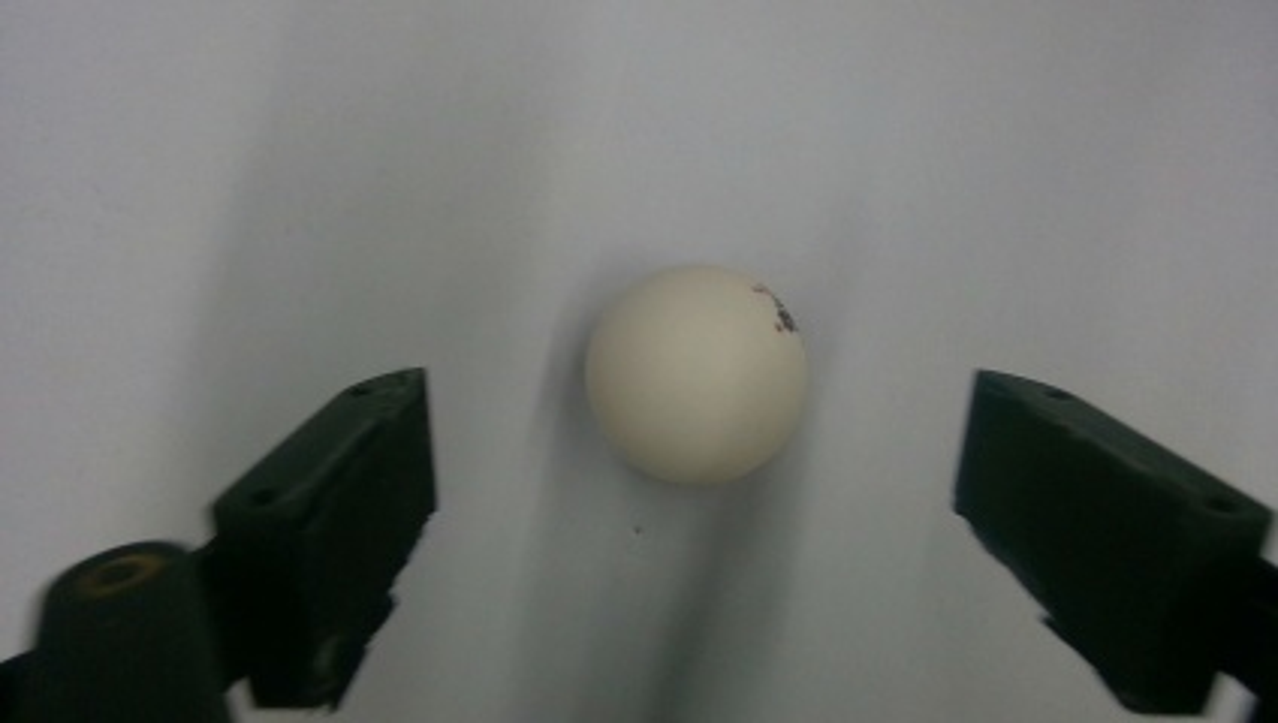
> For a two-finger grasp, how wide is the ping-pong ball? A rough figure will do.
41 mm.
